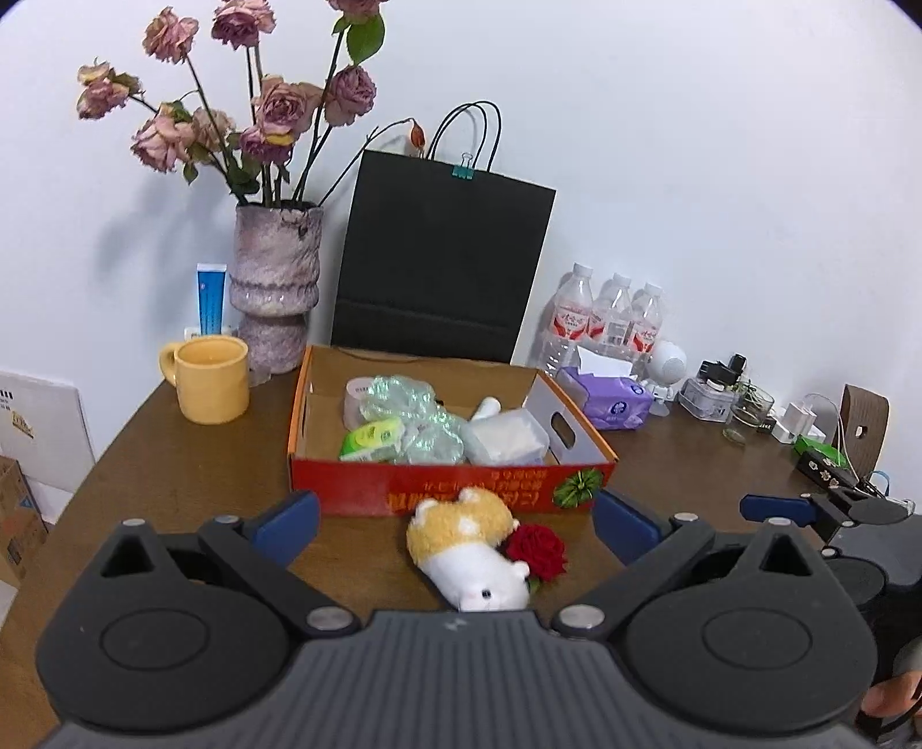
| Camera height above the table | 299 mm |
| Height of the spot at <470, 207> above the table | 278 mm |
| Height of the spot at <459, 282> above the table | 177 mm |
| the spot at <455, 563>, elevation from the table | 47 mm |
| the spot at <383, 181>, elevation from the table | 291 mm |
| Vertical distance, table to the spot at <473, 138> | 383 mm |
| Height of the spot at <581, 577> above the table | 0 mm |
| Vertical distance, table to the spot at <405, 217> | 249 mm |
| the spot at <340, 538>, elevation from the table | 0 mm |
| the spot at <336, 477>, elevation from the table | 55 mm |
